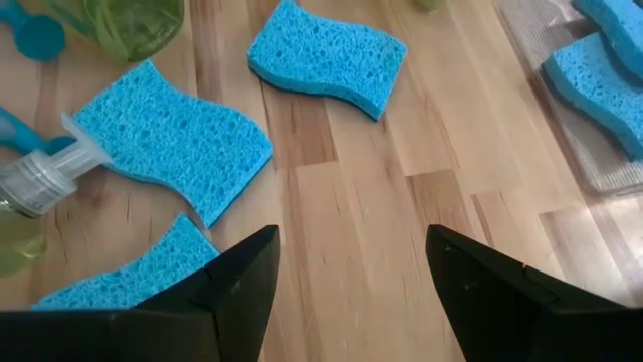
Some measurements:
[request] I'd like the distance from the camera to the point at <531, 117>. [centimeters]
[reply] I'd say 26.5 centimeters.
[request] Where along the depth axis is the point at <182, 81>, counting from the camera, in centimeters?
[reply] Around 23.0 centimeters.
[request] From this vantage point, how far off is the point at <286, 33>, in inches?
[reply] The point at <286, 33> sits about 9.3 inches away.
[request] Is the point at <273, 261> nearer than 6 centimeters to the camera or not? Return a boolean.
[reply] False
